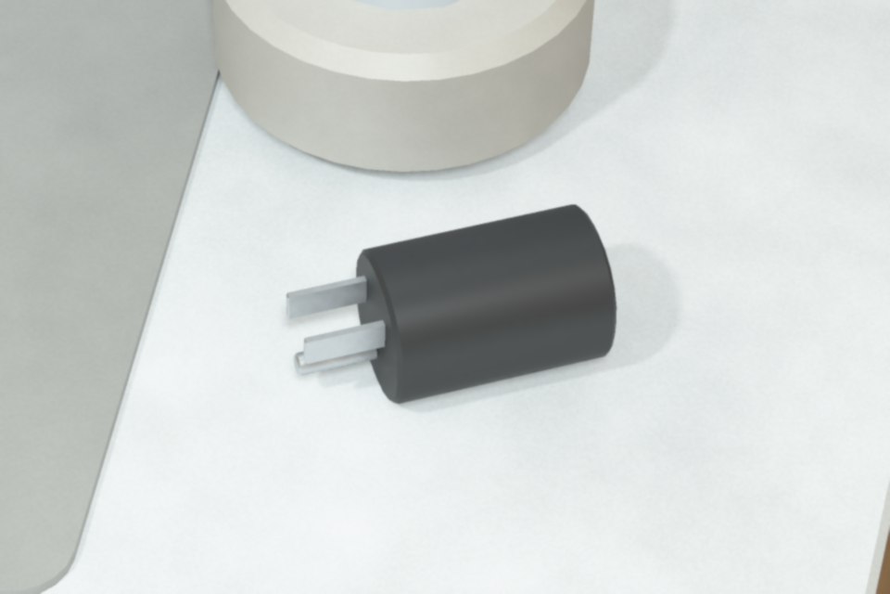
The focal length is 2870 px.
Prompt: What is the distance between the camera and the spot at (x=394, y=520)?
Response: Somewhere near 57.0 cm.

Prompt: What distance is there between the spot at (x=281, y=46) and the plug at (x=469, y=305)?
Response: Around 8.0 cm, point to point.

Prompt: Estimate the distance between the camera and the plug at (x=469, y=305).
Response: Roughly 57.1 cm from the viewpoint.

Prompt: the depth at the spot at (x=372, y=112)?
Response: It's roughly 61.4 cm from the lens.

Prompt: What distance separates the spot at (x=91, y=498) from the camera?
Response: 56.9 cm from the camera.

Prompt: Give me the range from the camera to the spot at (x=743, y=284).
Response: Somewhere near 61.6 cm.

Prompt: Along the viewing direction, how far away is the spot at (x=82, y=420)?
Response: Estimated at 58.1 cm.

